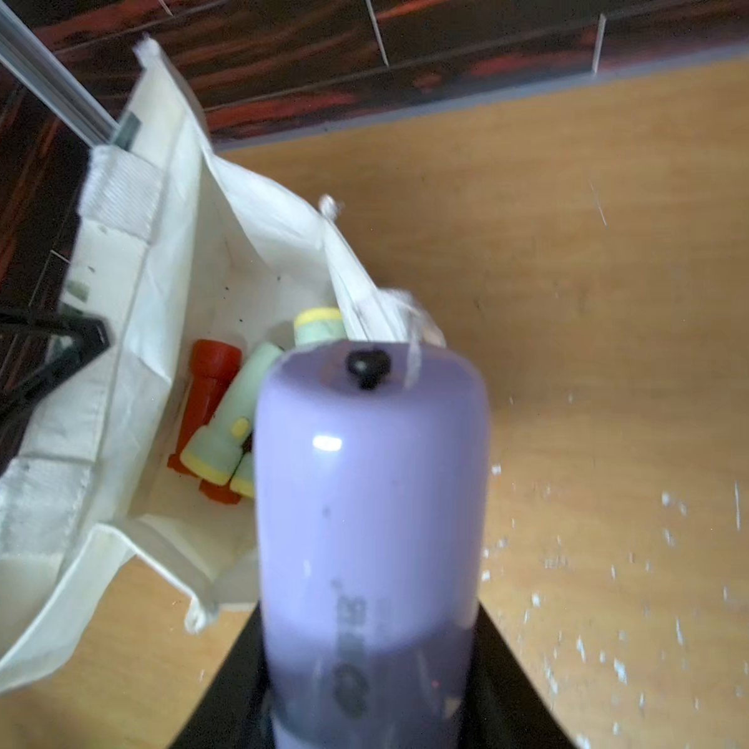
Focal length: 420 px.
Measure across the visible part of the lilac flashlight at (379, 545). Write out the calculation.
Real size ~ 3.6 cm
Opposite edges: (259, 545), (480, 545)
Size in pixels = 480 - 259 = 221 px
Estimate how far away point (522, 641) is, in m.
0.303
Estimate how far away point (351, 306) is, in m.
0.220
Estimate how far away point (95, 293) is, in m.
0.222
